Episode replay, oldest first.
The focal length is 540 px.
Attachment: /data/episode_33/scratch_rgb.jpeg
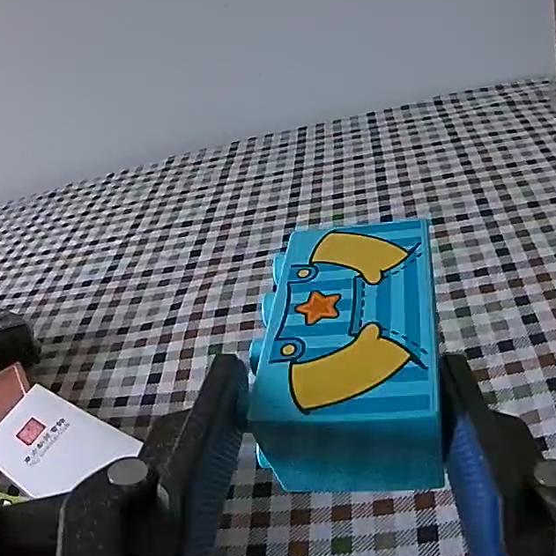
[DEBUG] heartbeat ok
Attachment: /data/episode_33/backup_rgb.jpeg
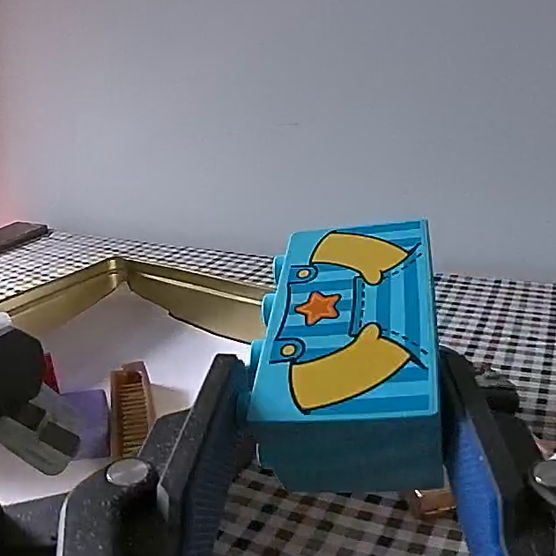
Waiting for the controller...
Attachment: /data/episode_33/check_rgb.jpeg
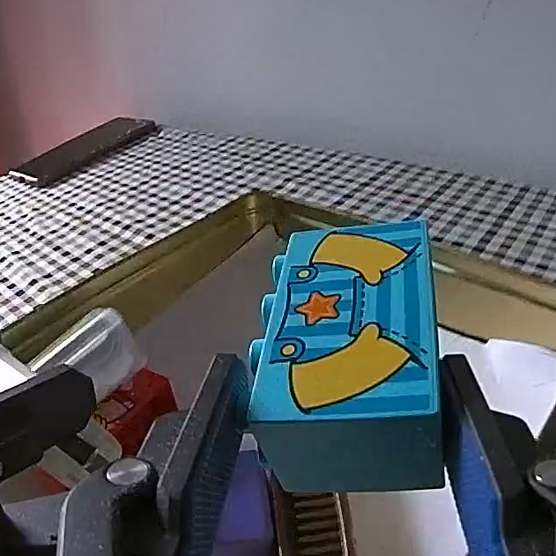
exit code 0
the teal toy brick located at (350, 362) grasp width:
4 centimetres
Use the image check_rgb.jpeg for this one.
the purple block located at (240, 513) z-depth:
15 centimetres
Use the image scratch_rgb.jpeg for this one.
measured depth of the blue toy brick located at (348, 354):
11 centimetres
